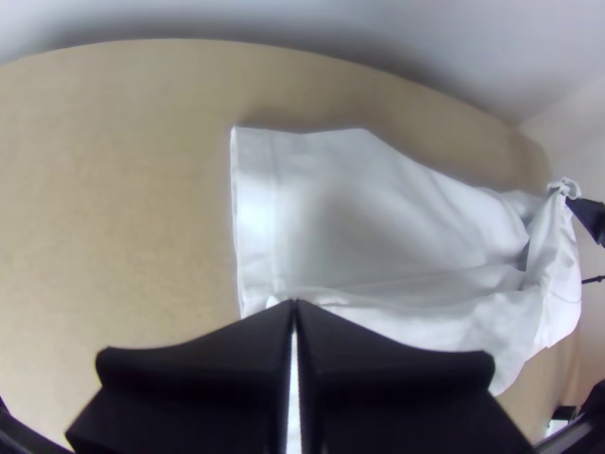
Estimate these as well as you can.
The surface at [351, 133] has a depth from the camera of 8.4 inches.
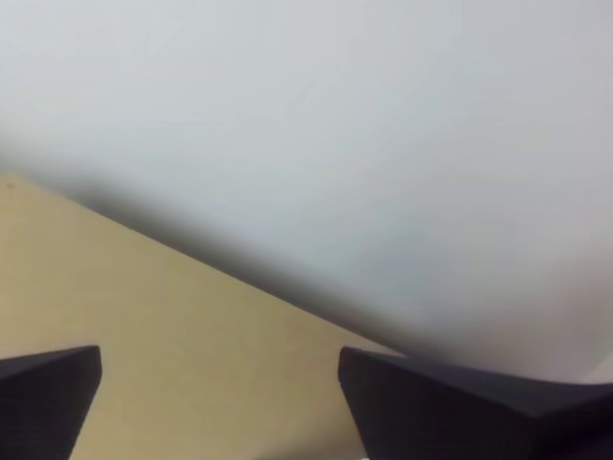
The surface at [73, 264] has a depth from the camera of 15.4 inches.
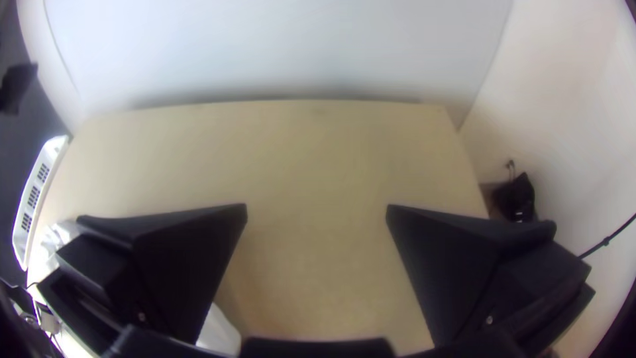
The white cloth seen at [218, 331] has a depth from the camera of 8.5 inches.
